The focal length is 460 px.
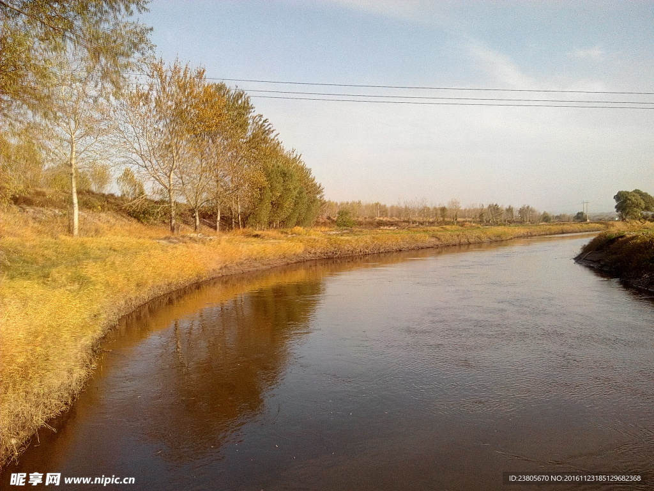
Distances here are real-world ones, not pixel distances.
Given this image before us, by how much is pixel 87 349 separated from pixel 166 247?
12067 mm

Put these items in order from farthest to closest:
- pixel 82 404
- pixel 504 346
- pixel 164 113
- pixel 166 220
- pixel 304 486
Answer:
pixel 166 220 > pixel 164 113 > pixel 504 346 > pixel 82 404 > pixel 304 486

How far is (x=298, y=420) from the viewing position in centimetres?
725

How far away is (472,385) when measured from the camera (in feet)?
27.8

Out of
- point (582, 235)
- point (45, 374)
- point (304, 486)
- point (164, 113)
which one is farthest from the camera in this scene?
point (582, 235)

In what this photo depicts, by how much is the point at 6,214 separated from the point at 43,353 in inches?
719

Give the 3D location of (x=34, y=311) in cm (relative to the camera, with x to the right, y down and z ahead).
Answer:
(-469, 106, 741)

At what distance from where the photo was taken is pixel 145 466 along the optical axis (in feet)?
19.6

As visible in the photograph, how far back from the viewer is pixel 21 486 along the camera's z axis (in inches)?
217

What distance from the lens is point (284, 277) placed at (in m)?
24.8

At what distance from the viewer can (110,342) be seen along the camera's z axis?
11.7 meters

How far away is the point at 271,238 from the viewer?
109 feet

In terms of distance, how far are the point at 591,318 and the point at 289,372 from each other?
9533 mm

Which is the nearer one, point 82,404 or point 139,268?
point 82,404

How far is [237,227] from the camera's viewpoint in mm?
38094

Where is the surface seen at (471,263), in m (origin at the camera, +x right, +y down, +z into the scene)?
(9.40, 1.19, 30.12)

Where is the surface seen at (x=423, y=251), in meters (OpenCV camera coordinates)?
(8.86, 0.56, 42.28)

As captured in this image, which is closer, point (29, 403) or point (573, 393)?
point (29, 403)

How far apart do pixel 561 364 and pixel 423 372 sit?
2.93 metres

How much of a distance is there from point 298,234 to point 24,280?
2871cm

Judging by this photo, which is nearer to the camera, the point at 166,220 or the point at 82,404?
the point at 82,404

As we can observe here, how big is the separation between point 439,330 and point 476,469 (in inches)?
268

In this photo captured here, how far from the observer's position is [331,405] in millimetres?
7820
